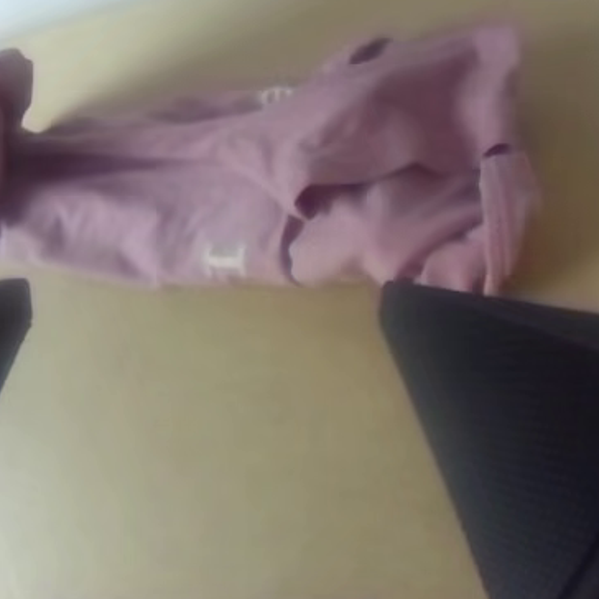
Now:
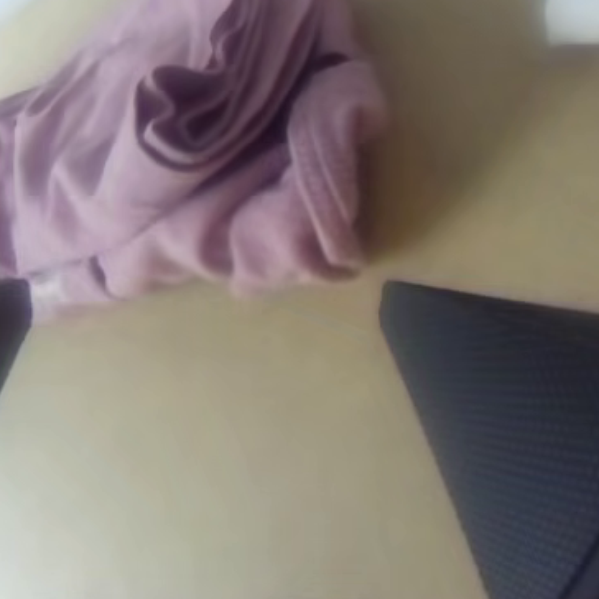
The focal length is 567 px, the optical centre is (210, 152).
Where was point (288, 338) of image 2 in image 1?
hidden
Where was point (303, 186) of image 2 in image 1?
[487, 243]
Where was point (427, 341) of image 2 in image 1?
on the gripper
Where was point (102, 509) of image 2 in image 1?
[237, 452]
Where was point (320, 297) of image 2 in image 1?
hidden
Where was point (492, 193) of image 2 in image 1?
[586, 277]
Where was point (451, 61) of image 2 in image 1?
[577, 174]
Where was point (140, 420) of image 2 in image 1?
[287, 385]
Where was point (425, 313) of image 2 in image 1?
on the gripper
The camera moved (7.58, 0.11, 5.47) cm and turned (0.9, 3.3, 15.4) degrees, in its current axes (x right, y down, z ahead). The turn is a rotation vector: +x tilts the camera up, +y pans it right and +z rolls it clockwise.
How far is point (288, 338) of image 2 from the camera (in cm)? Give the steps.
Same point in image 1: hidden, so can't triangulate
Depth ≈ 17.7 cm
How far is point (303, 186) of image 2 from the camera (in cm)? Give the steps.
Same point in image 1: (487, 243)
Lens distortion: too large to triangulate
Depth ≈ 14.5 cm
